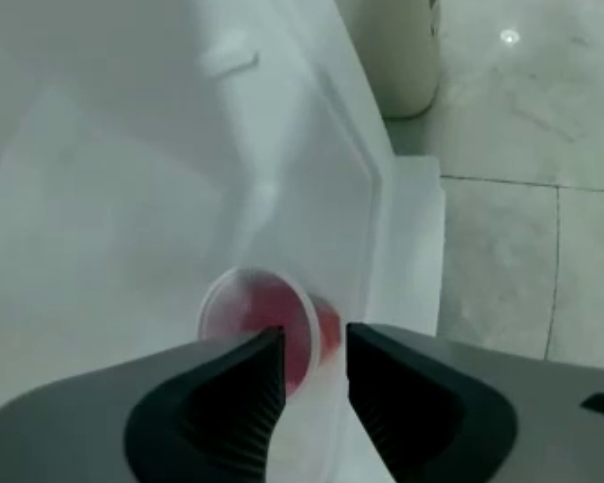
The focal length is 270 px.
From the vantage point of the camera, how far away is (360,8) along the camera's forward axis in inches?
6.12

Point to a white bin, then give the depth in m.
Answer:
(384, 2), 0.151 m

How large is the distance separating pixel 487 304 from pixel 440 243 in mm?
79

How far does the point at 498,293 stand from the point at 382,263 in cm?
11.4

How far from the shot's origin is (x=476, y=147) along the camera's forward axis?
0.25 meters

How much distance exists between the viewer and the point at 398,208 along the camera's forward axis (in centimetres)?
23.2

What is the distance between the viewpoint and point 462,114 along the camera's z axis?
261 mm

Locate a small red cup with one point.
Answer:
(259, 321)

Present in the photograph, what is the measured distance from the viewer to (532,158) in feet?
0.72

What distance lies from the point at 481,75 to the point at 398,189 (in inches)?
7.97

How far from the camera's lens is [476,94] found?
25.6 centimetres

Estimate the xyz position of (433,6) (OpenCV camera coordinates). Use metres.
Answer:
(0.119, -0.208, 0.175)

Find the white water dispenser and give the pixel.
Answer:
(56, 102)

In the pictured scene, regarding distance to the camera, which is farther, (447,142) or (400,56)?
(447,142)

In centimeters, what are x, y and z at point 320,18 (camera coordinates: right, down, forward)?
(0.8, -10.1, 9.9)

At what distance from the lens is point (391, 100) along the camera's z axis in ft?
0.85

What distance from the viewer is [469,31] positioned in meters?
0.27

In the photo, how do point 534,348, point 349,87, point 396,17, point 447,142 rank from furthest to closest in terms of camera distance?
point 447,142
point 534,348
point 396,17
point 349,87

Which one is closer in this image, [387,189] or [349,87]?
[349,87]
